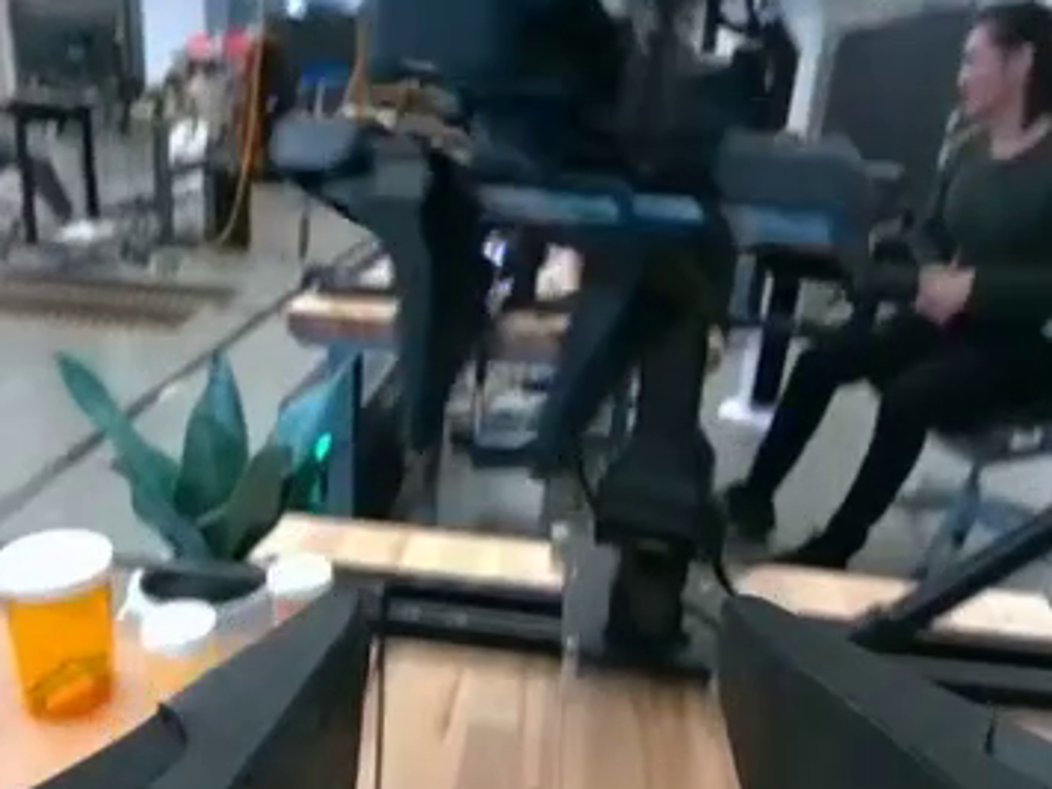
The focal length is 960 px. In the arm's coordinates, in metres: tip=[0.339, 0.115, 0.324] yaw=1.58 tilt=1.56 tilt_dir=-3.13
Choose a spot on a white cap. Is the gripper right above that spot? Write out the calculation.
White cap: pixel (57, 559)
Spot straight below the gripper: below the image
Error right in the image ≈ -0.177 m
Error up in the image ≈ 0.256 m
Image right, in the arm's axes = (cos(yaw), sin(yaw)) = (cos(1.58), sin(1.58)) = (-0.009, 1.000)
Image up, in the arm's axes = (-sin(yaw), cos(yaw)) = (-1.000, -0.009)
Move = error right · image right + error up · image up = -0.177 · (-0.009, 1.000) + 0.256 · (-1.000, -0.009) = (-0.254, -0.179) m
Target = tip + move = (0.339, 0.115) + (-0.254, -0.179) = (0.085, -0.064) m
Length of the move = √((-0.254)² + (-0.179)²) = 0.311 m
Lined up (within 0.02 m)? 0.311 ≥ 0.02, so no
